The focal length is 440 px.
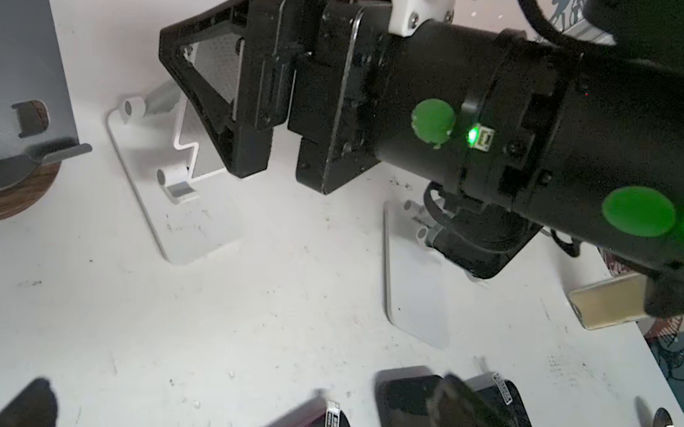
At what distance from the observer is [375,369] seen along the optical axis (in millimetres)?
355

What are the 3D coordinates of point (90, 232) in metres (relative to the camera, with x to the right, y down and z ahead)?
(-0.148, 0.012, 0.237)

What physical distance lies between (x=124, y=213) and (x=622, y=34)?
24.8cm

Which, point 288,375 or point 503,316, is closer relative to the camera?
point 288,375

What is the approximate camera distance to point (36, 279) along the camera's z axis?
0.209 meters

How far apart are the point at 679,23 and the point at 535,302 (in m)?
0.470

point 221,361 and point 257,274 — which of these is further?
point 257,274

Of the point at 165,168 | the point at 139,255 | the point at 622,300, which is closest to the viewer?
the point at 139,255

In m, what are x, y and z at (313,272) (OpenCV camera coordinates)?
(-0.025, 0.041, 0.348)

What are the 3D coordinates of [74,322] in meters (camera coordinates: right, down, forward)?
(-0.142, 0.055, 0.217)

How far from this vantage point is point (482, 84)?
0.154 m

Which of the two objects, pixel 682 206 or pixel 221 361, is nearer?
pixel 682 206

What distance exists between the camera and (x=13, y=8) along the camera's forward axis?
162 millimetres

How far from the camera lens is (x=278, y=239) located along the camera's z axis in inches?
13.21

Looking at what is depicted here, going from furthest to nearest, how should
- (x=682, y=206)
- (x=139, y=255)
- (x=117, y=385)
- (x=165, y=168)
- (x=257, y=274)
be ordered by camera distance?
1. (x=257, y=274)
2. (x=165, y=168)
3. (x=139, y=255)
4. (x=117, y=385)
5. (x=682, y=206)

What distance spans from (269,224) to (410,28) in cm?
20.0

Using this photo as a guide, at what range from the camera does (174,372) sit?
0.811 feet

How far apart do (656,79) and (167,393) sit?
24.4cm

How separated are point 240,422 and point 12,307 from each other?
140 mm

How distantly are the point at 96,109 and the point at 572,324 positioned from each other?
0.557 meters

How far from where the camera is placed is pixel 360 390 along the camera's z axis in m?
0.337

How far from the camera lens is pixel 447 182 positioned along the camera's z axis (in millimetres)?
170

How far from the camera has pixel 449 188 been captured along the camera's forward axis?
0.171 m
